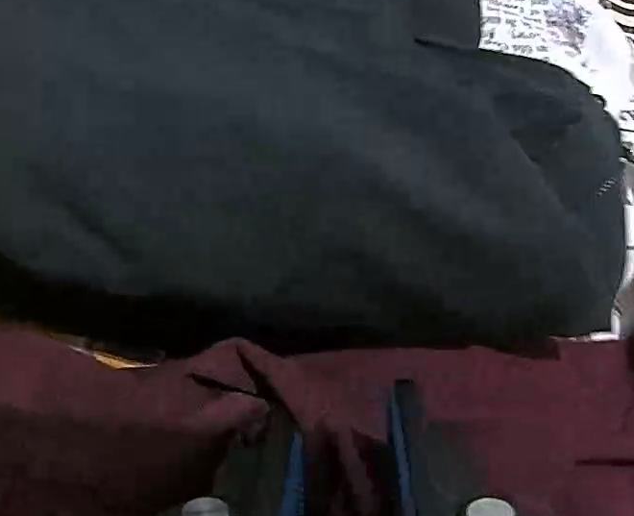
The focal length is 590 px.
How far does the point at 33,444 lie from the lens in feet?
0.389

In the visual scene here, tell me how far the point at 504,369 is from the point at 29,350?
0.123 m

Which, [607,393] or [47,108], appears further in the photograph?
[607,393]

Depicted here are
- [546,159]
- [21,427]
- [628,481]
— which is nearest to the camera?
[21,427]

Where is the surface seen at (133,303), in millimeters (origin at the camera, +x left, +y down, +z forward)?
(45, 11, 138)

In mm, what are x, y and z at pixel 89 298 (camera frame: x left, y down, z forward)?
(56, 10, 137)

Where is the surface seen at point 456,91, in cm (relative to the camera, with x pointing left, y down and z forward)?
(-3.9, -4.6, 15.6)

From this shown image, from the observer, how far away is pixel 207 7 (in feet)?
0.539

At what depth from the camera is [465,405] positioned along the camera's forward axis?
5.64 inches

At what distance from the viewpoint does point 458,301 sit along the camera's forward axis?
143mm

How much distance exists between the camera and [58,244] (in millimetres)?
126

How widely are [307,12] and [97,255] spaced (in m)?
0.103

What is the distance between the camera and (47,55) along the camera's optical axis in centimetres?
13.2

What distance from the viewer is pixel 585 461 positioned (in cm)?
14.8

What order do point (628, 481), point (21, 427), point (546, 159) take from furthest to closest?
point (546, 159), point (628, 481), point (21, 427)

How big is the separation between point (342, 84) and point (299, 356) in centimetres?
7.0

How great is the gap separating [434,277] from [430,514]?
0.070 metres

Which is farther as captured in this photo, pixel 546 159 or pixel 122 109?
pixel 546 159

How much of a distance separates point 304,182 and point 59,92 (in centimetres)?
6.3

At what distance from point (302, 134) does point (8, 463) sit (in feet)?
0.334

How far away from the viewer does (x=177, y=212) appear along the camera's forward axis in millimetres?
129

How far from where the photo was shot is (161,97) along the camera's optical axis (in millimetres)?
131

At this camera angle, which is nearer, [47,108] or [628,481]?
[47,108]
